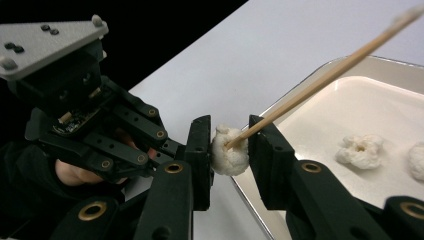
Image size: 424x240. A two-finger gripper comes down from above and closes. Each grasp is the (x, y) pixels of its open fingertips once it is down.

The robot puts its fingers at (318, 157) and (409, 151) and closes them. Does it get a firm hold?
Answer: No

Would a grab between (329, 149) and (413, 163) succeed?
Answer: No

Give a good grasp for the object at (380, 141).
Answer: [[342, 183], [378, 126]]

